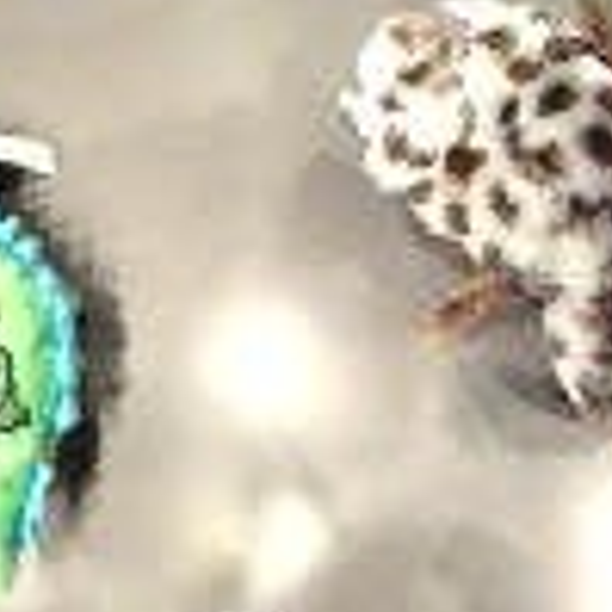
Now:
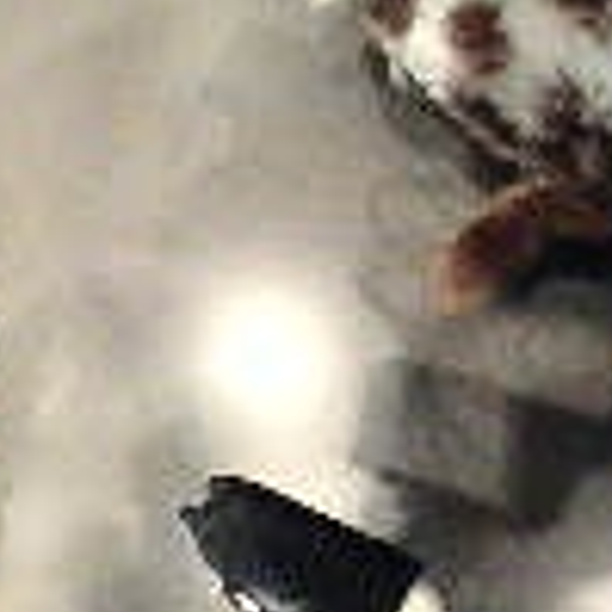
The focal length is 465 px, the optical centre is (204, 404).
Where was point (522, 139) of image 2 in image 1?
[475, 261]
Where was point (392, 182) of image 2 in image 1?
[407, 267]
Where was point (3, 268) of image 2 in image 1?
[144, 299]
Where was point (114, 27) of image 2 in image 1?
[225, 134]
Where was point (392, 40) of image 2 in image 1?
[415, 207]
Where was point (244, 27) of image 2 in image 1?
[319, 153]
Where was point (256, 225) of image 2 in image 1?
[327, 288]
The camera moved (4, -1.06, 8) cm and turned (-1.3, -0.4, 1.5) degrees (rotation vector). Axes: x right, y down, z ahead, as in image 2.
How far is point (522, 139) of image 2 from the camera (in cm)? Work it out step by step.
Same point in image 1: (475, 261)
Lens distortion: too large to triangulate
Estimated depth ≈ 6.1 cm
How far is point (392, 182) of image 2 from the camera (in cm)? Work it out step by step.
Same point in image 1: (407, 267)
Lens distortion: too large to triangulate
Estimated depth ≈ 10.0 cm
